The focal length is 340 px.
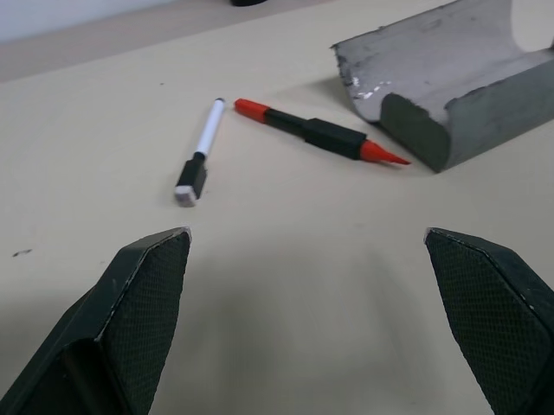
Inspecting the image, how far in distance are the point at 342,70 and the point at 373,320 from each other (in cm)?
18.8

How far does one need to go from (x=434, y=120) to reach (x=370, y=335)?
0.119 metres

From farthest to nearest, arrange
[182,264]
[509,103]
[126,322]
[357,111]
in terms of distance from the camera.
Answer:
[357,111]
[509,103]
[182,264]
[126,322]

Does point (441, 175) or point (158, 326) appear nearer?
point (158, 326)

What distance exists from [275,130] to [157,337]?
181mm

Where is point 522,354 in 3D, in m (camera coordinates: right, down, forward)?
(0.045, 0.027, 0.063)

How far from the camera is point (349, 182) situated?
0.187 m

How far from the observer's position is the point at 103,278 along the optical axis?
6.7 cm

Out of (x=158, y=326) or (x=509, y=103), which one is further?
(x=509, y=103)

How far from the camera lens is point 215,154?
225mm

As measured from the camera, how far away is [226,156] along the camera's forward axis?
8.71 inches

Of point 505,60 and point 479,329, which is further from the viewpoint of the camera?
point 505,60

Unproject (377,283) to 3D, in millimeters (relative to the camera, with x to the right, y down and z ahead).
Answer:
(39, 29, 132)

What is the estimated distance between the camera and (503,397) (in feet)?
0.222

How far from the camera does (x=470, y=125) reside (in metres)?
0.173

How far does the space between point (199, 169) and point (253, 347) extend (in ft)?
0.369

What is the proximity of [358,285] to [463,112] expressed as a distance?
0.343ft

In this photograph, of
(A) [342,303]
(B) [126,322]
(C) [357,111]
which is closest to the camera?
(B) [126,322]

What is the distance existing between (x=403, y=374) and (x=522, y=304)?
0.151 ft

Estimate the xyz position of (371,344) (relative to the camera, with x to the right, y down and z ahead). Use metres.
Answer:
(0.031, 0.045, 0.113)

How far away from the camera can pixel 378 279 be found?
0.437 feet

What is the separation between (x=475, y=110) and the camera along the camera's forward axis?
0.170 m

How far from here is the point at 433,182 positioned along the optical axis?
6.96 inches
